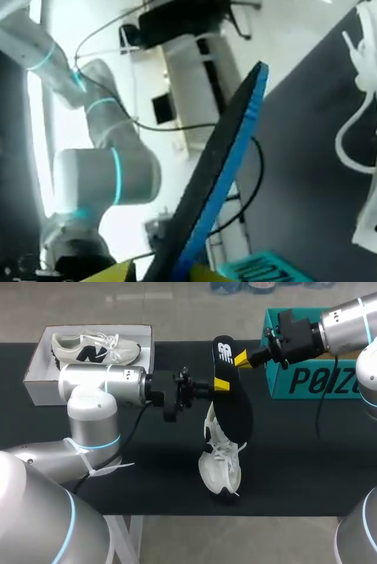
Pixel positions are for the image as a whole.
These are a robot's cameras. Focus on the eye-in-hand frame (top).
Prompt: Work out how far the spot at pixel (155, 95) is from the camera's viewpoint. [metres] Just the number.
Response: 3.23

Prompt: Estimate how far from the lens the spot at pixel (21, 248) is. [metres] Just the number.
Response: 2.51

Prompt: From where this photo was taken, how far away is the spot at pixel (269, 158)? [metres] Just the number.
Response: 0.56

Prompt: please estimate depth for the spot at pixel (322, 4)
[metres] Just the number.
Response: 1.06

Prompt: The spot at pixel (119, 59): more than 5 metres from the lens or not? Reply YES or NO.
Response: NO

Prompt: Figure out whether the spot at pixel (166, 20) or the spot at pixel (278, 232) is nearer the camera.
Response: spot at pixel (278, 232)

